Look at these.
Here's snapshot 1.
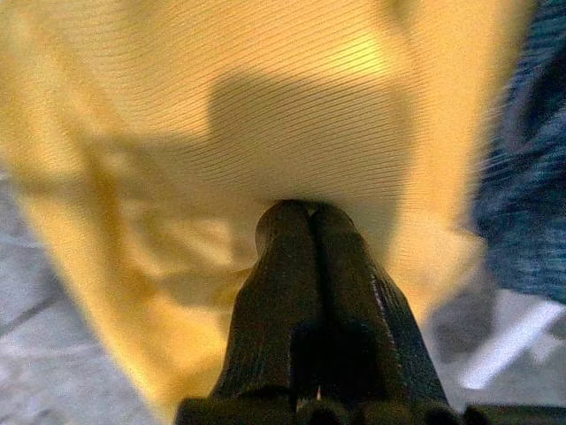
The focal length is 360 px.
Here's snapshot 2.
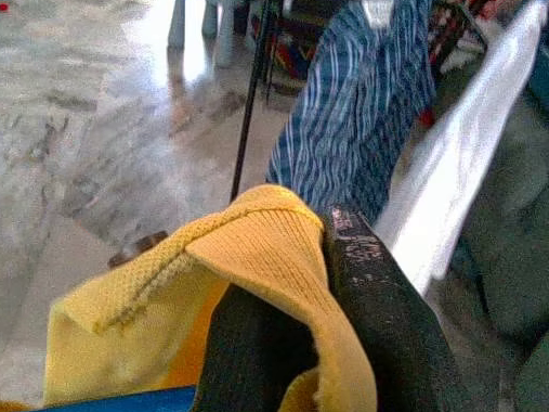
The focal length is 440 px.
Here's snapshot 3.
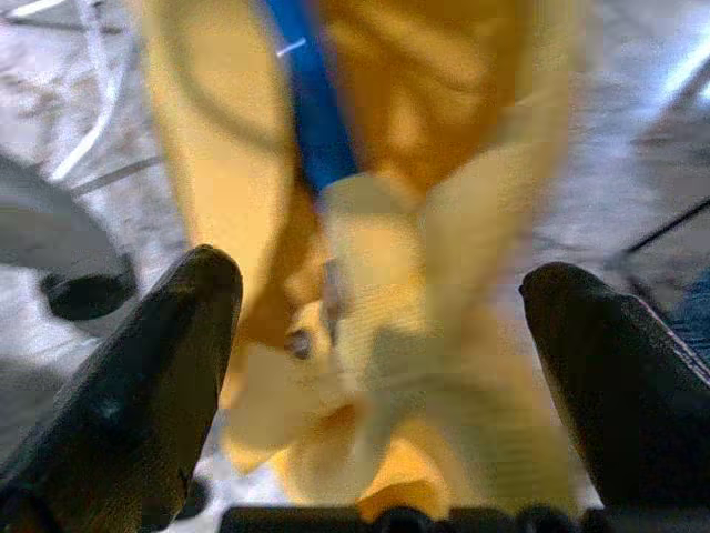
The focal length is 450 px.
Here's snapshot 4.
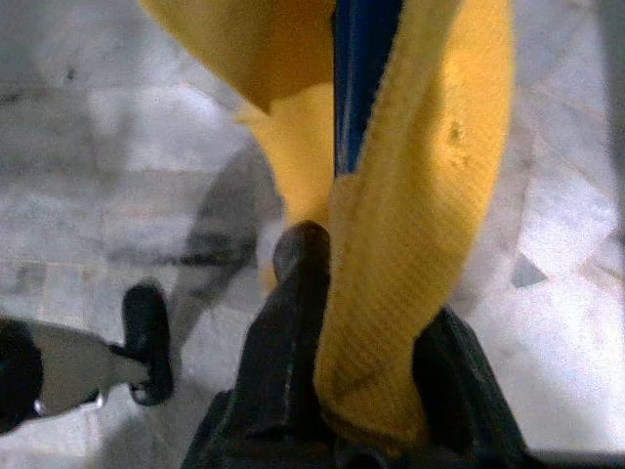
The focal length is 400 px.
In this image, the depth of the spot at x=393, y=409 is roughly six centimetres.
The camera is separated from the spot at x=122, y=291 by sixty-six centimetres.
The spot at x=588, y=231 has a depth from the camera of sixty-two centimetres.
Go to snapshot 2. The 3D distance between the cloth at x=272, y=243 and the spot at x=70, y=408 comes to seven centimetres.
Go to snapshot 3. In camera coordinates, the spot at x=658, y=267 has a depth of ninety-seven centimetres.
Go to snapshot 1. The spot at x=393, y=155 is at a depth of eight centimetres.
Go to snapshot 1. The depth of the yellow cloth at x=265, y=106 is seven centimetres.
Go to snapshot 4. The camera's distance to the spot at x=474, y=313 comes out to sixty-two centimetres.
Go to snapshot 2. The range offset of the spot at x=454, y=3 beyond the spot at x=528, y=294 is thirty centimetres.
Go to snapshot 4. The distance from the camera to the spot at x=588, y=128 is sixty-three centimetres.
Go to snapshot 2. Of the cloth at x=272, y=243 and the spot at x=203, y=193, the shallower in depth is the cloth at x=272, y=243.
